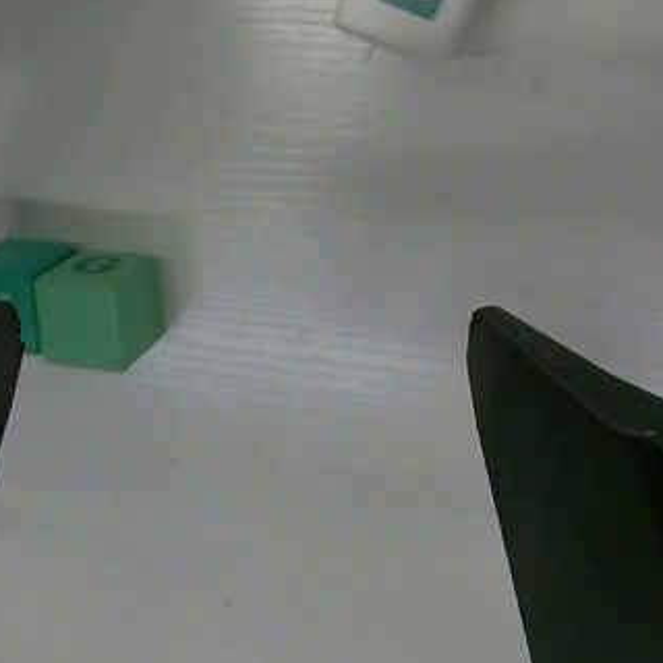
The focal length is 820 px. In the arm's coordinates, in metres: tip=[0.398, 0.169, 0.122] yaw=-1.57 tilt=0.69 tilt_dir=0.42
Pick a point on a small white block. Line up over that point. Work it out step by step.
Small white block: at (407, 3)
Where the gripper would land: (365, 202)
Gap right in the picture ≈ 0.016 m
Gap up in the picture ≈ 0.058 m
Picture right, in the arm's axes = (cos(yaw), sin(yaw)) = (cos(-1.57), sin(-1.57)) = (0.001, -1.000)
Picture up, in the arm's axes = (-sin(yaw), cos(yaw)) = (1.000, 0.001)
Move = gap right * picture right + gap up * picture up = 0.016 * (0.001, -1.000) + 0.058 * (1.000, 0.001) = (0.058, -0.016) m
Target = tip + move = (0.398, 0.169) + (0.058, -0.016) = (0.456, 0.153) m
Distance to move = sqrt(0.058^2 + (-0.016)^2) = 0.060 m
Lined up to begin with (within 0.02 m)? 0.060 >= 0.02, so no
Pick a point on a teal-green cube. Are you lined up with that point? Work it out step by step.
Teal-green cube: at (98, 303)
Where the gripper would land: (365, 202)
Gap right in the picture ≈ -0.074 m
Gap up in the picture ≈ -0.030 m
Picture right, in the arm's axes = (cos(yaw), sin(yaw)) = (cos(-1.57), sin(-1.57)) = (0.001, -1.000)
Picture up, in the arm's axes = (-sin(yaw), cos(yaw)) = (1.000, 0.001)
Move = gap right * picture right + gap up * picture up = -0.074 * (0.001, -1.000) + (-0.030) * (1.000, 0.001) = (-0.030, 0.074) m
Target = tip + move = (0.398, 0.169) + (-0.030, 0.074) = (0.368, 0.243) m
Distance to move = sqrt((-0.030)^2 + 0.074^2) = 0.080 m
Lined up (within 0.02 m)? 0.080 >= 0.02, so no
